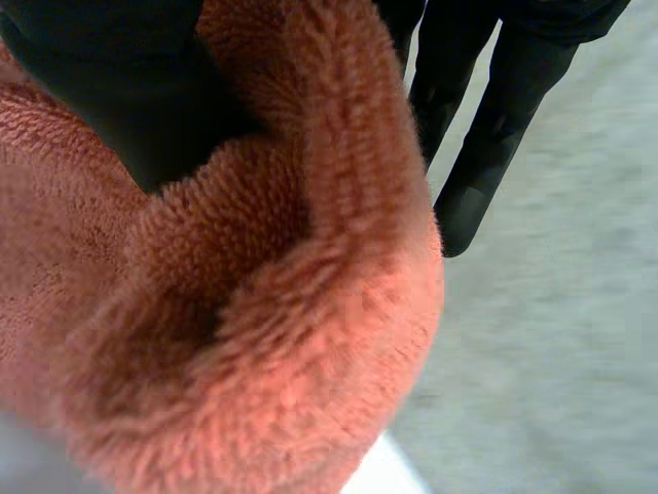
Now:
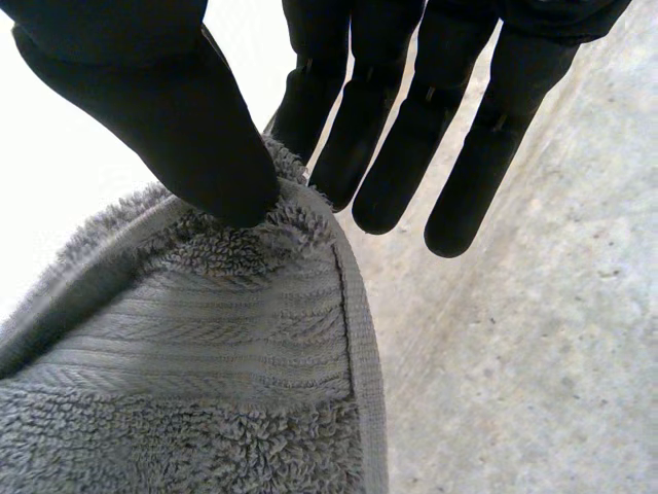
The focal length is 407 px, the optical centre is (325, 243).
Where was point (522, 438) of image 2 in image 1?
[551, 278]
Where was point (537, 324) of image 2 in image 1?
[613, 167]
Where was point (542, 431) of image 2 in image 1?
[575, 276]
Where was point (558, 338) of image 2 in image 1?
[633, 186]
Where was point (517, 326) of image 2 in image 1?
[589, 165]
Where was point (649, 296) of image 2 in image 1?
out of view
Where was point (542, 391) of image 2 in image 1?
[591, 237]
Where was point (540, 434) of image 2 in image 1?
[572, 278]
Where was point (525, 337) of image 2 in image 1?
[594, 178]
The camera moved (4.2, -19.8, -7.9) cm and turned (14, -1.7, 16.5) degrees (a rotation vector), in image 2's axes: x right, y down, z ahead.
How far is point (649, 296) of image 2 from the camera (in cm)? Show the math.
In image 1: out of view, so can't triangulate
Depth by eye ≈ 55.5 cm
